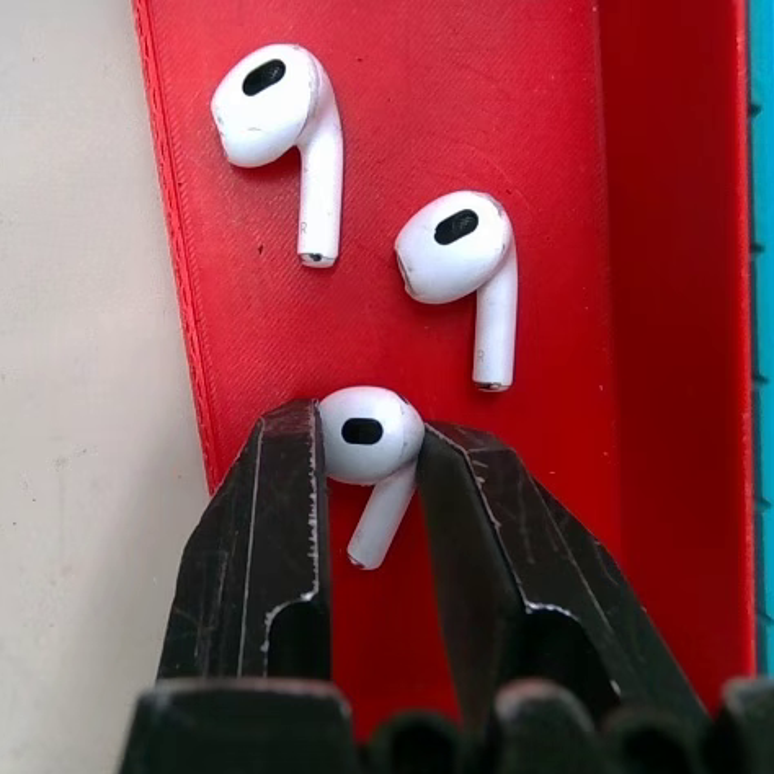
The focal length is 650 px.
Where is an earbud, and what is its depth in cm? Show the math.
Pixel: (273, 105)
Opposite edges: (256, 51), (324, 267)
Apparent size = √((324 − 256)² + (267 − 51)²) = 226 px
Physical size ≈ 3.2 cm
Depth = focal length × physical size ÷ apparent size = 650 × 3.2 ÷ 226 = 9.2 cm
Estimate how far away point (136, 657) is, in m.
0.11
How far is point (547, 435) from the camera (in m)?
0.11
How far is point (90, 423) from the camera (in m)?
0.11
